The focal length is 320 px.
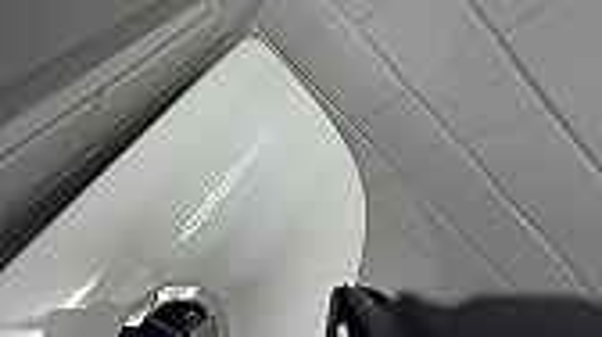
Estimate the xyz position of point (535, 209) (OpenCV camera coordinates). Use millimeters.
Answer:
(249, 34, 332)

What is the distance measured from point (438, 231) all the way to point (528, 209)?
107mm

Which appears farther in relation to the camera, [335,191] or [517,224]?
[517,224]

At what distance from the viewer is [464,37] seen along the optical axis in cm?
27.3

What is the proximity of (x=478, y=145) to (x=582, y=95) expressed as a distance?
0.286 ft

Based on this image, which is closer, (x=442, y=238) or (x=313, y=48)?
(x=313, y=48)

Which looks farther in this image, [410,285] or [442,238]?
[410,285]

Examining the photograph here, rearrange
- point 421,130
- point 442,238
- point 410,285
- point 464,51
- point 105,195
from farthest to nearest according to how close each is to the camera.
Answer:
point 410,285 > point 442,238 > point 421,130 > point 464,51 > point 105,195

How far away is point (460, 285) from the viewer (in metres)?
0.466

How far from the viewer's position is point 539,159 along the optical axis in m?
0.300

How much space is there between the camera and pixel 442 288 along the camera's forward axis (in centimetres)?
48.9

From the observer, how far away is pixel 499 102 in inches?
11.32

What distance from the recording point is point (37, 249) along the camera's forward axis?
178mm

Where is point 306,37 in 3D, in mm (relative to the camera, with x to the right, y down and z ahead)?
(11, -150, 344)

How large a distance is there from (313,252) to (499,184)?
22.1 centimetres

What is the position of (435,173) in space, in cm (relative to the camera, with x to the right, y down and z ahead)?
(15.8, -0.4, 36.5)

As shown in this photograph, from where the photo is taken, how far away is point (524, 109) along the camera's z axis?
28.1 cm

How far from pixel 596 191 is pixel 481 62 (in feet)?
0.528

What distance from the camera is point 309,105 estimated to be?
1.017ft

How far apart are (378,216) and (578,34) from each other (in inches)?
11.43

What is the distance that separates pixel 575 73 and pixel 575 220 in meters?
0.154

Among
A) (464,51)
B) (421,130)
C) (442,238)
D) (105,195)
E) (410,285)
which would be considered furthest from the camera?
(410,285)

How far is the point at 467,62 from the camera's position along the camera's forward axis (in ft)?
0.926
